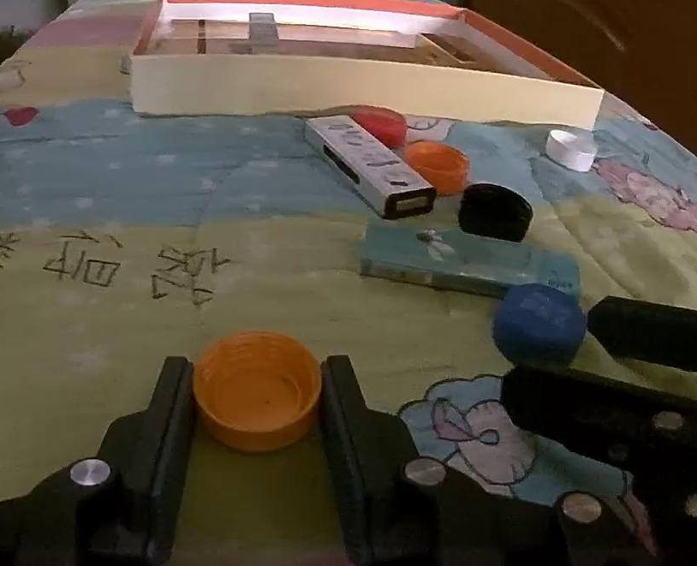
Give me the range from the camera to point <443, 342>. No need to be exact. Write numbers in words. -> six inches
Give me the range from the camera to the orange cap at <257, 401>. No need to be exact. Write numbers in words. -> five inches
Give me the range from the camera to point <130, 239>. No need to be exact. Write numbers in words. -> seven inches
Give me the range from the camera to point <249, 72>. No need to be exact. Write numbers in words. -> ten inches
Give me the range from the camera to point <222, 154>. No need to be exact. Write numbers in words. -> nine inches
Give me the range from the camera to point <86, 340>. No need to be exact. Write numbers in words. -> five inches
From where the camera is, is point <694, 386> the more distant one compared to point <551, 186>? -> no
